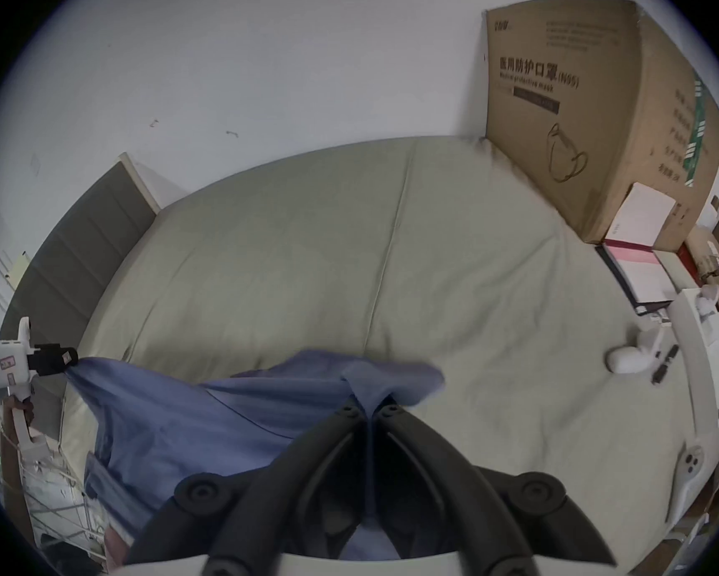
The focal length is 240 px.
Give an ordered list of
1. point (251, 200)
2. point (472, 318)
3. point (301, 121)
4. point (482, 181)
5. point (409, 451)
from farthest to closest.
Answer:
point (301, 121), point (251, 200), point (482, 181), point (472, 318), point (409, 451)

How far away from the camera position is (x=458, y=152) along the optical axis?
1.904 feet

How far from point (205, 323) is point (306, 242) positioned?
0.227 m

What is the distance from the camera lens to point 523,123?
1.407 ft

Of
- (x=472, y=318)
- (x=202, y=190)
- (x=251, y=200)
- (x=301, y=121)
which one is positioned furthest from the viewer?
(x=202, y=190)

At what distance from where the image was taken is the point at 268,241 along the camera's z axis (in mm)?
444

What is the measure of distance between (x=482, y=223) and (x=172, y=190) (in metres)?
1.249

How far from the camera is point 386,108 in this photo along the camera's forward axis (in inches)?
25.52

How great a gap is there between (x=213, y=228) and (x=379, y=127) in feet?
2.052

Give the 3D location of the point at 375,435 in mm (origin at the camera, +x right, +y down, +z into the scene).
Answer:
(6, 57, 81)

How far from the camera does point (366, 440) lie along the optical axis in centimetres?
8.3

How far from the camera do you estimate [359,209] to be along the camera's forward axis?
451 mm

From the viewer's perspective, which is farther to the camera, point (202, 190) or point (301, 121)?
point (202, 190)

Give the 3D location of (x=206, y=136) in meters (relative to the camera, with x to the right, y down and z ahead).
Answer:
(-0.598, -0.593, 0.678)

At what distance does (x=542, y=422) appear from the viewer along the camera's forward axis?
17.6cm

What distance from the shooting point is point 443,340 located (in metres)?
0.260

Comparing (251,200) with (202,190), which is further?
(202,190)

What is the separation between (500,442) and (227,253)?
551 mm

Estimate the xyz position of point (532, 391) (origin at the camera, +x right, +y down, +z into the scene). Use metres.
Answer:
(0.192, 0.113, 0.200)

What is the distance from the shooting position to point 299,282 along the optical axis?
14.01 inches

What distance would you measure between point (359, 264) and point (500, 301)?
0.687ft

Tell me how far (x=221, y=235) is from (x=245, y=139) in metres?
0.489
